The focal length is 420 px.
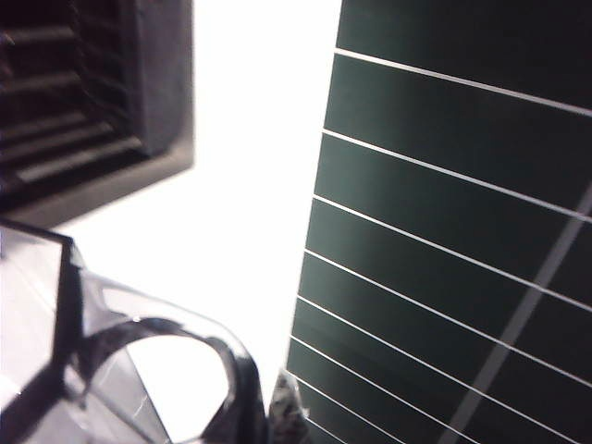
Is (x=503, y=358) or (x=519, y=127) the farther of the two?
(x=503, y=358)

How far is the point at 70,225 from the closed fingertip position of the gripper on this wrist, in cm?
23.6

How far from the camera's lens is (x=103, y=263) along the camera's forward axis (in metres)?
0.319

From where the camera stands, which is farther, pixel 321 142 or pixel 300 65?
pixel 321 142

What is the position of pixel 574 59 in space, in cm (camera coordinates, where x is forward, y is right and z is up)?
(29.1, 18.9, 11.1)

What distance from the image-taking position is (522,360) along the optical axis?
40.9 cm

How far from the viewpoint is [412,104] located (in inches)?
14.30

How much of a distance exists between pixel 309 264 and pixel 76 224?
0.277 meters

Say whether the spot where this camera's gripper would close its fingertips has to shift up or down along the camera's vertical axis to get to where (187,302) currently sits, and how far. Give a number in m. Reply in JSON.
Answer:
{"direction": "down", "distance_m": 0.049}

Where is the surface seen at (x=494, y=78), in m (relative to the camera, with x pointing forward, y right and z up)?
(0.322, 0.147, 0.108)

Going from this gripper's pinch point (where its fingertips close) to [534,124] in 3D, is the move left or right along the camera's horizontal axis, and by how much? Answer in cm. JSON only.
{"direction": "right", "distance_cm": 18.6}

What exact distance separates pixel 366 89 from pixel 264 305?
12.55 inches

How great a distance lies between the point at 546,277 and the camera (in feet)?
1.196

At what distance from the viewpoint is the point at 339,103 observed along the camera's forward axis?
0.399 metres

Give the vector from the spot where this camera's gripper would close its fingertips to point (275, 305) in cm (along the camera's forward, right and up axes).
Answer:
(46.2, -2.6, -7.6)

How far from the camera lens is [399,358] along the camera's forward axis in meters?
0.489

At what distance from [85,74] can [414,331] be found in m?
0.393

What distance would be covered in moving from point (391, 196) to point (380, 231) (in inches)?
1.66

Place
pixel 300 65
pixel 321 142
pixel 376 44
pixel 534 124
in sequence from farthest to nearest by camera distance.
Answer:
1. pixel 321 142
2. pixel 300 65
3. pixel 376 44
4. pixel 534 124

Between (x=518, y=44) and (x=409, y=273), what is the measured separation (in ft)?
0.747

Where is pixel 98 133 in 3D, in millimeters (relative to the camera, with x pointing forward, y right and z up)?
(302, -145, 62)

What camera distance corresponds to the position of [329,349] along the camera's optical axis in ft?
1.788

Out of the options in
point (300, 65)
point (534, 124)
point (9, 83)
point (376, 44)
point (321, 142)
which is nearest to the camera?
point (9, 83)

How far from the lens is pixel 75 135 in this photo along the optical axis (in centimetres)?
29.5

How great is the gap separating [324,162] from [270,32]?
13.2 cm

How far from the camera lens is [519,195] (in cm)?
34.9
